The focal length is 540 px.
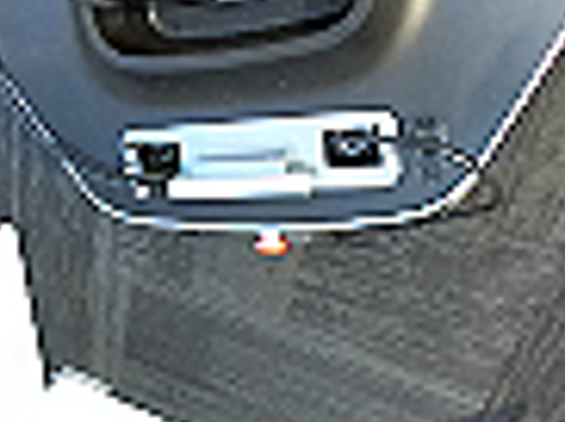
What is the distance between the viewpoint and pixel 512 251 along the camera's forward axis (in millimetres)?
680

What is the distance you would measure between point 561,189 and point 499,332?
0.703 feet

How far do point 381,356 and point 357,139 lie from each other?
0.517 meters

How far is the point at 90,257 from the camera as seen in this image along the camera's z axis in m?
0.920

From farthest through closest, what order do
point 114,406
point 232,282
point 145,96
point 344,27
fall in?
point 114,406 > point 232,282 > point 145,96 > point 344,27

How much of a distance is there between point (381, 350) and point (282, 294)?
0.546 feet

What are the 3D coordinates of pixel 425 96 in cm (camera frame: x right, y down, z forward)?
(9.4, -7.6, 36.0)

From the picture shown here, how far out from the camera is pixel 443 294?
73.7 cm

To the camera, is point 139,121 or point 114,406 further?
point 114,406

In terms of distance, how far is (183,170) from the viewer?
0.425m

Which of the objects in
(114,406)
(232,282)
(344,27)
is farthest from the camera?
(114,406)

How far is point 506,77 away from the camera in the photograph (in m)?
0.342

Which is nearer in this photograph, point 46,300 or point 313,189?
point 313,189

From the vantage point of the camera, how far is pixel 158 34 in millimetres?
428

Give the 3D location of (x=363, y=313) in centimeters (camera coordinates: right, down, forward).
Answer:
(11.5, 14.7, 79.2)

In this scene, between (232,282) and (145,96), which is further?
(232,282)

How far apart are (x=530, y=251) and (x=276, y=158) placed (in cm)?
42.4

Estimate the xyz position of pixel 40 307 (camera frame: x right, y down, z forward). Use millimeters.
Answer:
(-458, 182, 1008)

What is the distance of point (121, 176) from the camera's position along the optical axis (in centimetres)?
44.8

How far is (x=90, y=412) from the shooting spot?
1.052 meters

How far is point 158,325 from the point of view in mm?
931

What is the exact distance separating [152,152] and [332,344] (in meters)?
0.504

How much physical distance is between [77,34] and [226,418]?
0.748 meters
